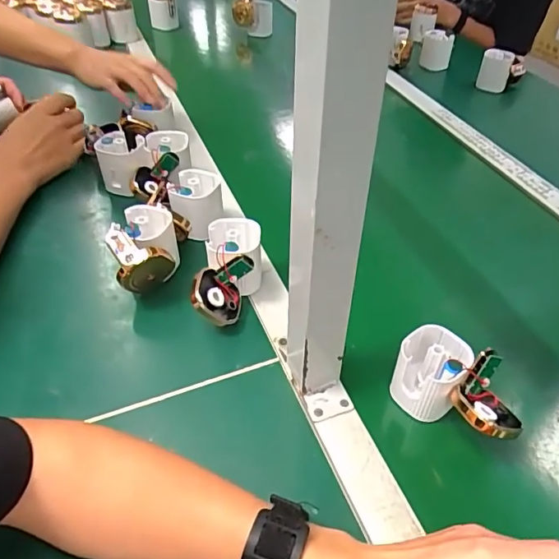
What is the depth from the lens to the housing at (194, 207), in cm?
58.1
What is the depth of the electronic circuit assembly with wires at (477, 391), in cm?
39.7
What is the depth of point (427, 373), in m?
0.405
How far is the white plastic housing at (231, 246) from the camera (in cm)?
51.6
